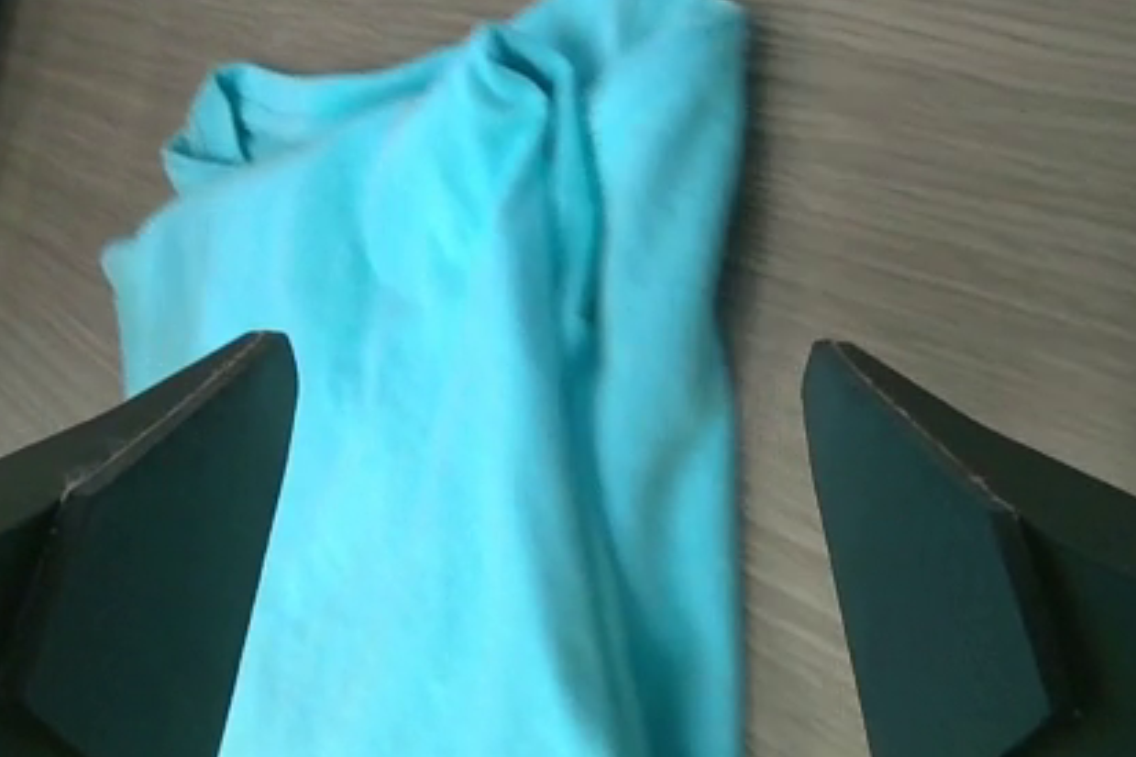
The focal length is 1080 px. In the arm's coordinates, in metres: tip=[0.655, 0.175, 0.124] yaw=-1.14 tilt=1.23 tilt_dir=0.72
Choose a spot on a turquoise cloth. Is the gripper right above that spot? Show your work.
Turquoise cloth: pixel (488, 695)
Spot straight below the gripper: (840, 413)
Offset right in the picture ≈ -0.066 m
Offset up in the picture ≈ -0.057 m
Picture right, in the arm's axes = (cos(yaw), sin(yaw)) = (cos(-1.14), sin(-1.14)) = (0.418, -0.909)
Picture up, in the arm's axes = (-sin(yaw), cos(yaw)) = (0.909, 0.418)
Move = offset right × picture right + offset up × picture up = -0.066 × (0.418, -0.909) + (-0.057) × (0.909, 0.418) = (-0.079, 0.036) m
New position = tip + move = (0.655, 0.175) + (-0.079, 0.036) = (0.576, 0.211) m
Length of the move = √((-0.079)² + 0.036²) = 0.087 m
Lined up (within 0.02 m)? 0.087 ≥ 0.02, so no
